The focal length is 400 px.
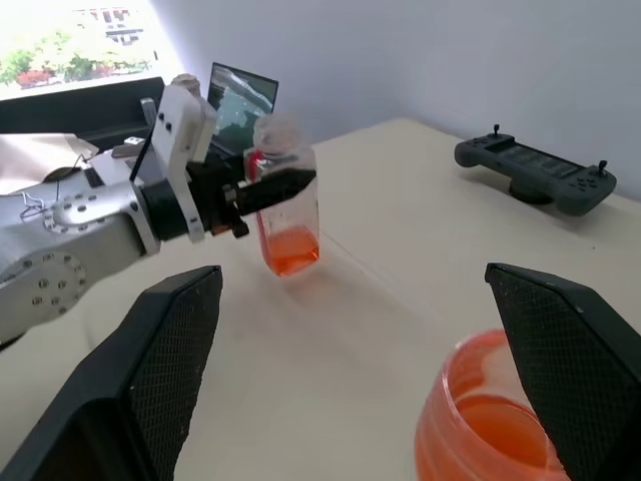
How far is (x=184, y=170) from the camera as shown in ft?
0.953

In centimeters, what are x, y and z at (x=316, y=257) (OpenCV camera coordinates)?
(-0.1, 1.8, 43.8)

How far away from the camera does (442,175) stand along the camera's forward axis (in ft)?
2.083

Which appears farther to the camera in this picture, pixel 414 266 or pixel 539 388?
pixel 414 266

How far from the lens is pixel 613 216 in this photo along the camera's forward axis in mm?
519

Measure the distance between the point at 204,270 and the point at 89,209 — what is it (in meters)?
0.228

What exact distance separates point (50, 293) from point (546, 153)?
0.617 metres

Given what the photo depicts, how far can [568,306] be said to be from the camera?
7.2cm

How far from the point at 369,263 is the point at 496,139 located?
305mm

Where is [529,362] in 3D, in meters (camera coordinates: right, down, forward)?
(0.045, 0.026, 0.085)

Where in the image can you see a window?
[79,45]

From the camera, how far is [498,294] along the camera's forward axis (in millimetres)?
100

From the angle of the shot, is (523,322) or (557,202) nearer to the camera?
(523,322)

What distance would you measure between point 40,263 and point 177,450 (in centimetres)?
23.7

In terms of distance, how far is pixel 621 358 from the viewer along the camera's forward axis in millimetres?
61

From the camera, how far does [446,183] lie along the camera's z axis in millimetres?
616

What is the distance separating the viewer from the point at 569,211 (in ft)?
1.575

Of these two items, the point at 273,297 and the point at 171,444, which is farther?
the point at 273,297
